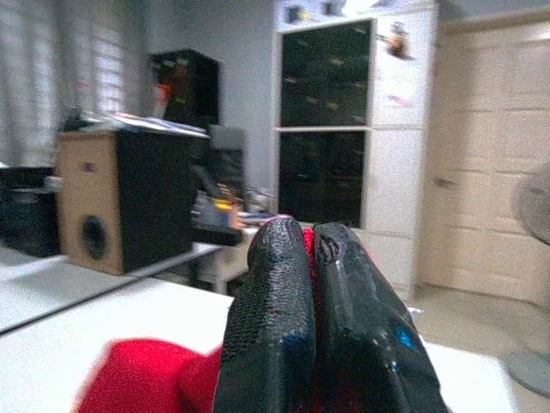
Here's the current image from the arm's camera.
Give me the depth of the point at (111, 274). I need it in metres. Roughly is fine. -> Depth: 0.83 m.
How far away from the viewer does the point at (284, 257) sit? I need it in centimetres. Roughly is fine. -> 7 cm.
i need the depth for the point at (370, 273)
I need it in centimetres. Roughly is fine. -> The point at (370, 273) sits about 7 cm away.
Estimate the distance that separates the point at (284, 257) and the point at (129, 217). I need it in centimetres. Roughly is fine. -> Straight line: 83 cm.
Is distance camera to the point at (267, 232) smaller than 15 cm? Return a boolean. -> true
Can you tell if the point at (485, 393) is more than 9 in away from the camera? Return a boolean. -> true
